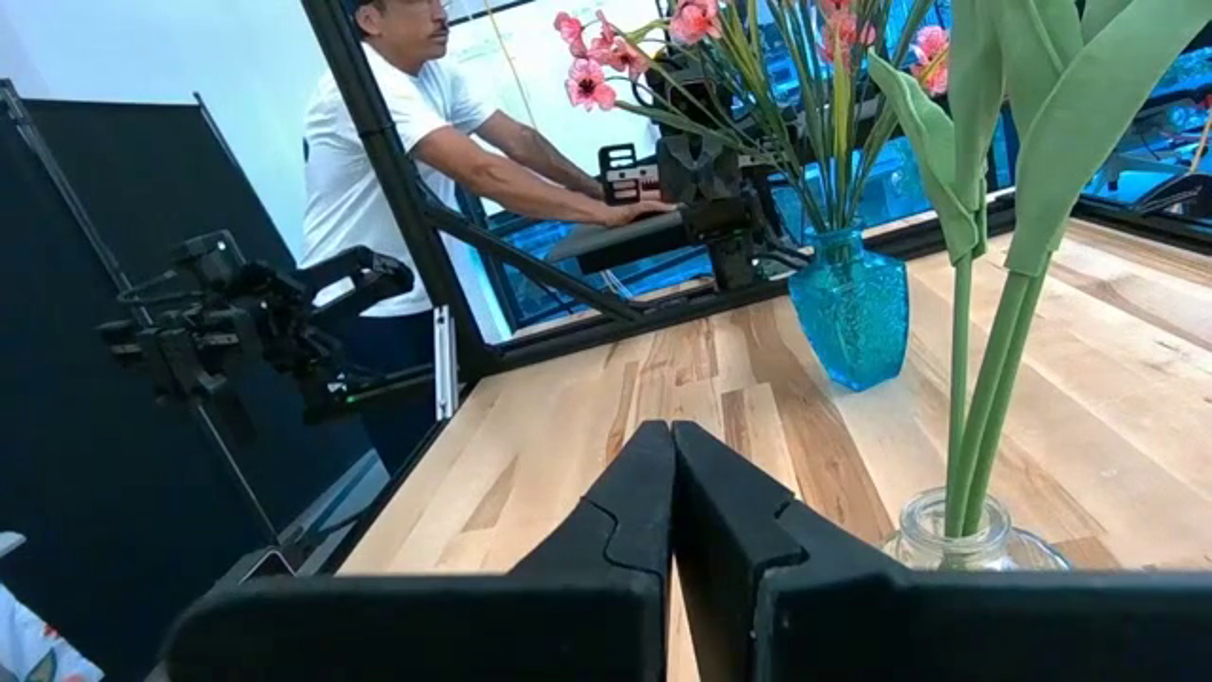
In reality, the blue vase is 3.1 in wide.
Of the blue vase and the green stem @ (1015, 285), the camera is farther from the blue vase.
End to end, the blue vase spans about 4.8 in.
